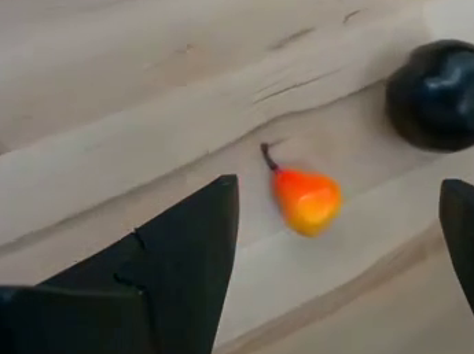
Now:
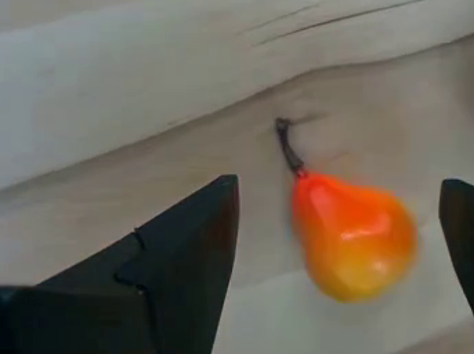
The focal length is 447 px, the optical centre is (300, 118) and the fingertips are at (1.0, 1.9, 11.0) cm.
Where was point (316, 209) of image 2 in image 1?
[286, 188]
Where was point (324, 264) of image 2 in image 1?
[293, 217]
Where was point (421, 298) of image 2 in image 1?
[357, 232]
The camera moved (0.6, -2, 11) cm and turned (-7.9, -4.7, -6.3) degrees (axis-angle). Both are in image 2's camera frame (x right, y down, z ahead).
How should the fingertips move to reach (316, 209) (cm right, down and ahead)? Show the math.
Same point in image 1: (286, 188)
Lens distortion: small
Corrected for the turn = (286, 188) rotated by (7.9, 4.7, 6.3) degrees = (318, 126)
Parallax in y = 126 - 209 = -83 px
Pixels from centre = 126 - 118 = 8 px
Depth = (focal length · move down - pixels from centre · move ahead) / parallax = (447 · (-2) - 8 · 11) / (-83) = (-894 - 88) / (-83) = -982 / (-83) = 11.8 cm
Right of the camera = (x - centre x) · depth / focal length = (316 - 300) · 11.8 / 447 = 0.4 cm
Down from the camera = (y - centre y) · depth / focal length = (209 - 118) · 11.8 / 447 = 2.4 cm
From the fingertips = (right, down, depth) - fingertips = (0.4, 2.4, 11.8) - (1.0, 1.9, 11.0) = (-0.6, 0.5, 0.8) cm
Is that point where the fingertips would close? maybe
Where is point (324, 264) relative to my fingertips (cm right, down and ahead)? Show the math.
Same point in image 1: (293, 217)
Lens distortion: small
Corrected for the turn = (293, 217) rotated by (7.9, 4.7, 6.3) degrees = (322, 155)
Parallax in y = 155 - 264 = -109 px
Pixels from centre = 155 - 118 = 37 px
Depth = (focal length · move down - pixels from centre · move ahead) / parallax = (447 · (-2) - 37 · 11) / (-109) = (-894 - 407) / (-109) = -1301 / (-109) = 11.9 cm
Right of the camera = (x - centre x) · depth / focal length = (324 - 300) · 11.9 / 447 = 0.6 cm
Down from the camera = (y - centre y) · depth / focal length = (264 - 118) · 11.9 / 447 = 3.9 cm
From the fingertips = (right, down, depth) - fingertips = (0.6, 3.9, 11.9) - (1.0, 1.9, 11.0) = (-0.4, 2.0, 0.9) cm
Is that point where the fingertips would close? no
